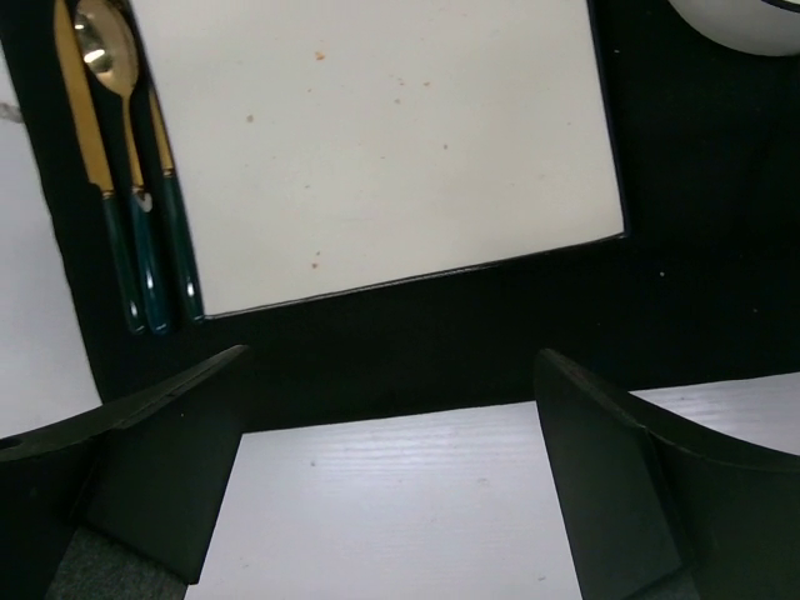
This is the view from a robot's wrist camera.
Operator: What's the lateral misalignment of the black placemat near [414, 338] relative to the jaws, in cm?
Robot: 0.7 centimetres right.
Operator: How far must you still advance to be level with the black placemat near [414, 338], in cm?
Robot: 6.2 centimetres.
